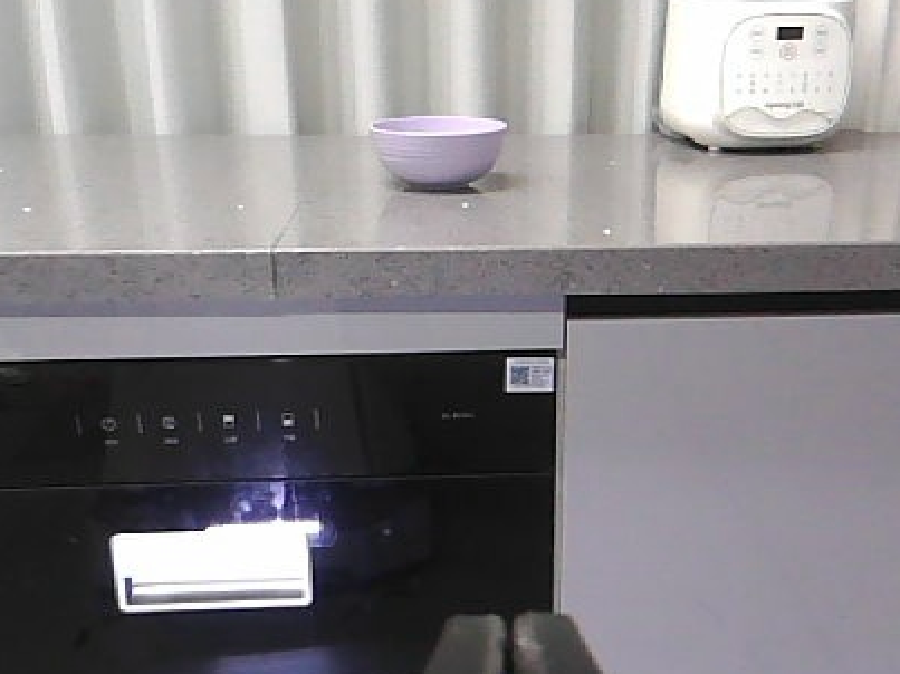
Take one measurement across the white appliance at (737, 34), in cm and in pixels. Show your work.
Actual size ≈ 20.9 cm
Endpoints: (666, 34), (851, 34)
Size in the image = 851 - 666 = 185 px
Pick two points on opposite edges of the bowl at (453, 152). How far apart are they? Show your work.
Actual size ≈ 11.3 cm
Endpoints: (378, 152), (499, 152)
Size in the image = 499 - 378 = 121 px
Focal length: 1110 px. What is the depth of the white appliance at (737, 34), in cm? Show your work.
Distance from the camera = focal length × actual size / size in the image = 1110 × 20.9 / 185 = 125.4 cm
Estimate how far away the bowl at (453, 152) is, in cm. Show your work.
Distance from the camera = focal length × actual size / size in the image = 1110 × 11.3 / 121 = 103.7 cm
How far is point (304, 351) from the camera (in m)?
0.88
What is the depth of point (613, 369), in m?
0.90
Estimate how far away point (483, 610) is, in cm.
98.4
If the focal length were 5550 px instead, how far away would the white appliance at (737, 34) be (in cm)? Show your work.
Distance from the camera = focal length × actual size / size in the image = 5550 × 20.9 / 185 = 627.0 cm
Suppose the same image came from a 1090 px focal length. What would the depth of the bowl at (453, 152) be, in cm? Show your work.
Distance from the camera = focal length × actual size / size in the image = 1090 × 11.3 / 121 = 101.8 cm
